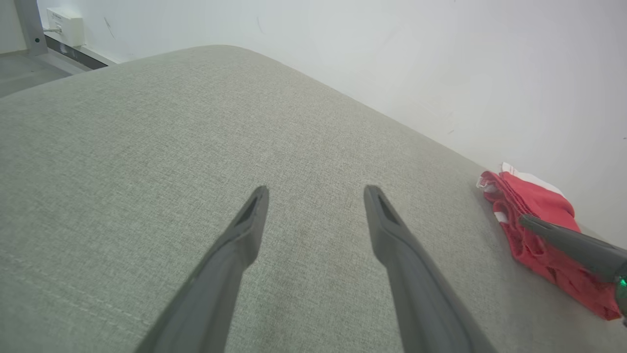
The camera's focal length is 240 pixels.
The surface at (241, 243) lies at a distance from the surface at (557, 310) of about 13.9 inches.
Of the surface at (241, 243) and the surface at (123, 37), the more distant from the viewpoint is the surface at (123, 37).
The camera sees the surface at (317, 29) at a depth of 23.1 inches.
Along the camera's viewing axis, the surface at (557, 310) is 9.5 inches out.
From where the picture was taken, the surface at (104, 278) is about 5.5 inches away.
